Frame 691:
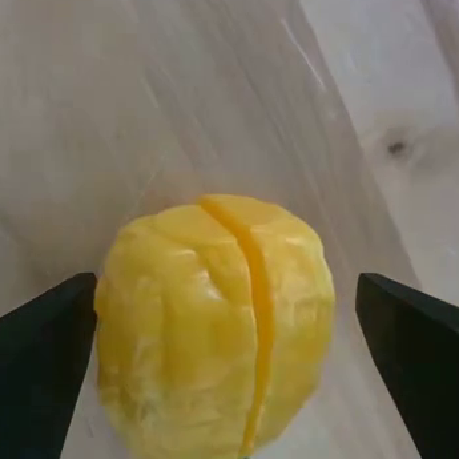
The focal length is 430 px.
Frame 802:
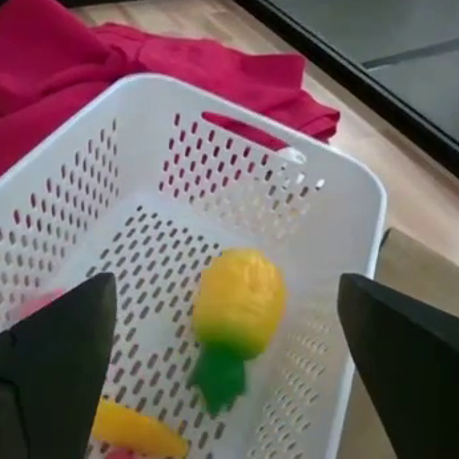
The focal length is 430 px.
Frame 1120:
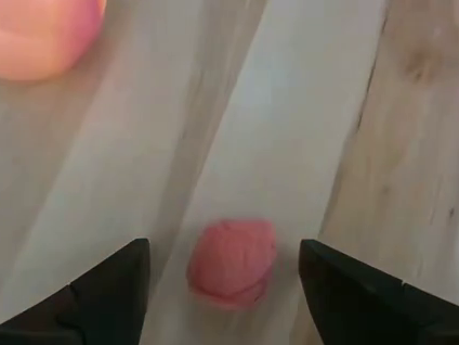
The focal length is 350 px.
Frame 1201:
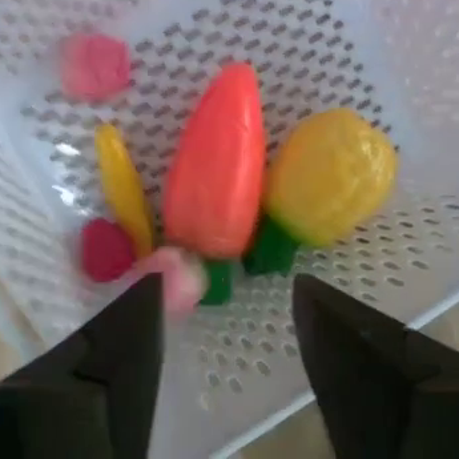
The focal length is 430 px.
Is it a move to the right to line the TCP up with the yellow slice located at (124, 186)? No.
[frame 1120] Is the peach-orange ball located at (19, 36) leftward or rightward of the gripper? Left.
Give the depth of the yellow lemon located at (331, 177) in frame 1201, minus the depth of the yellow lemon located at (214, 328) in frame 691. 8.1 cm.
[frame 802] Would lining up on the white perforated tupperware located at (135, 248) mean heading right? No.
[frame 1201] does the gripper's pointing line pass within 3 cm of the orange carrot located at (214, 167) Yes.
